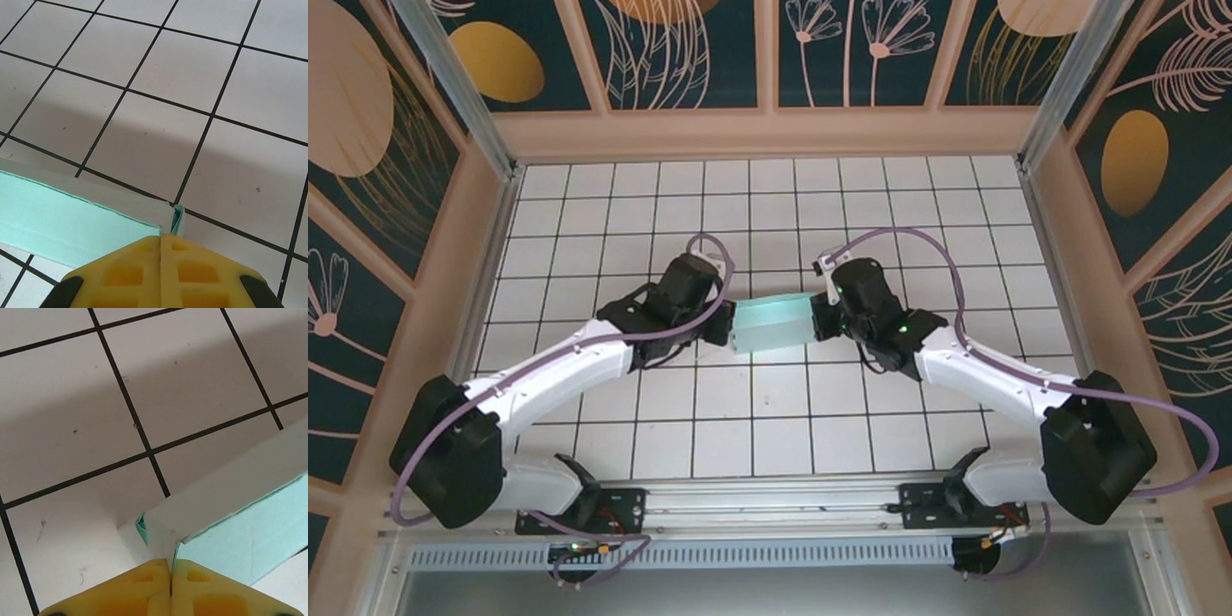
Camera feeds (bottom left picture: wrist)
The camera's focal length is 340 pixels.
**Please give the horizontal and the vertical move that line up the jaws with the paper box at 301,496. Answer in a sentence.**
Move 50 millimetres right and 3 millimetres up to align with the paper box at 301,496.

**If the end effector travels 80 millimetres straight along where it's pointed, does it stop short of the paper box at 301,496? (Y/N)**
N.

